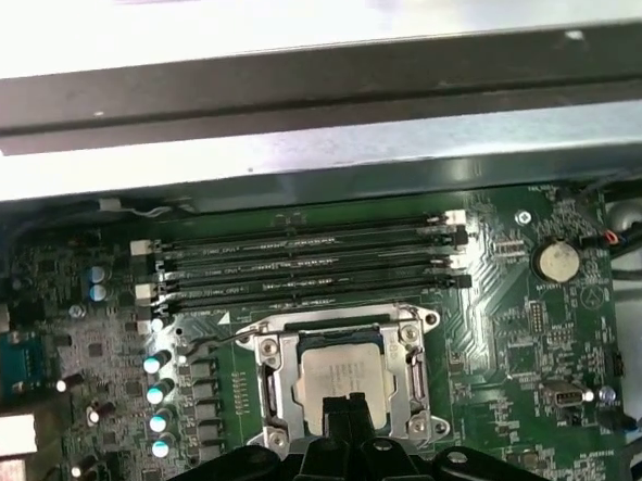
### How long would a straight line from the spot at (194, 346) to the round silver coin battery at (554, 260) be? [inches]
~7.2 inches

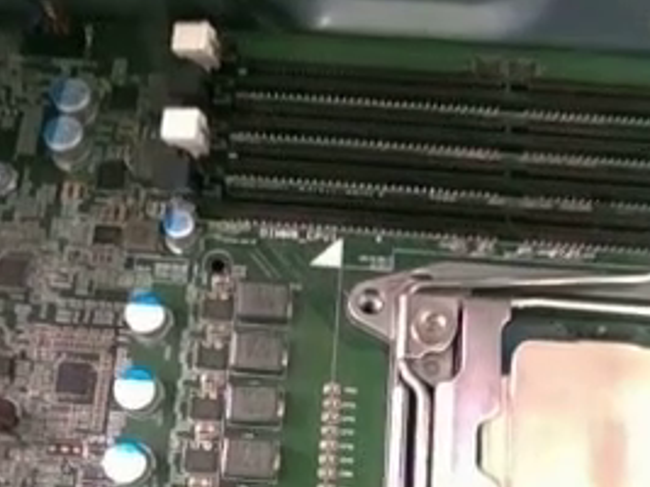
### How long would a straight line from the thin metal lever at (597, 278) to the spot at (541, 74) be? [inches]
~2.0 inches

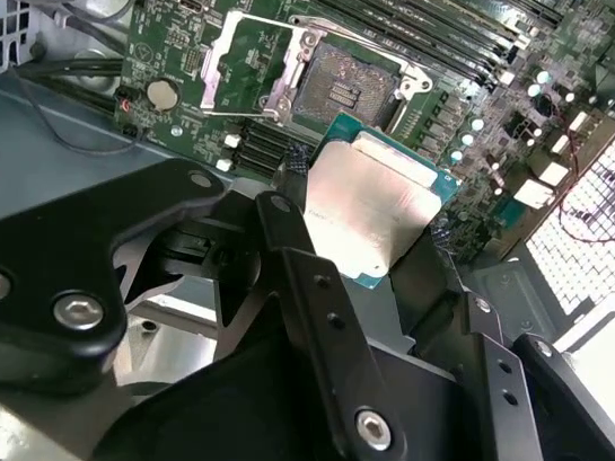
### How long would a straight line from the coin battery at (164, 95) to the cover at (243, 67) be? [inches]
~2.3 inches

